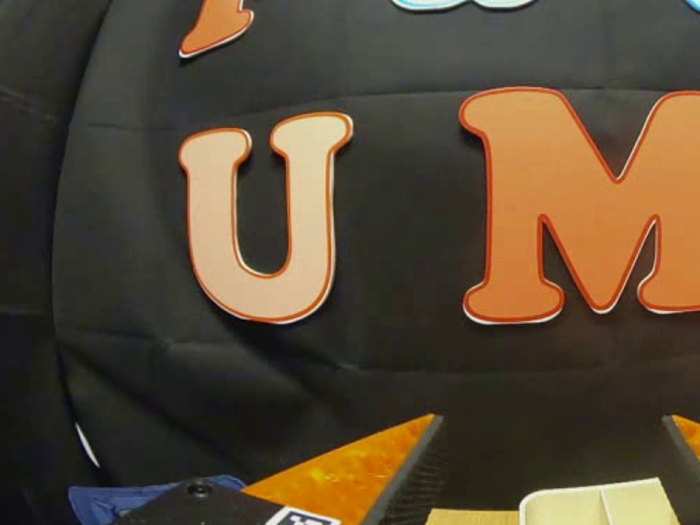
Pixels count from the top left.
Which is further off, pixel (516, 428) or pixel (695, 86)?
pixel (516, 428)
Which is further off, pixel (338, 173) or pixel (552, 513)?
pixel (338, 173)
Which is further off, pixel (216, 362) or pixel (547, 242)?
pixel (216, 362)
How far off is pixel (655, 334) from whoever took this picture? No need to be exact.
approx. 0.47 metres
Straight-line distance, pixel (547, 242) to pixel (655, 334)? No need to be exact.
approx. 0.20 metres
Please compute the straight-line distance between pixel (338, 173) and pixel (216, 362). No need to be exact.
approx. 0.40 metres
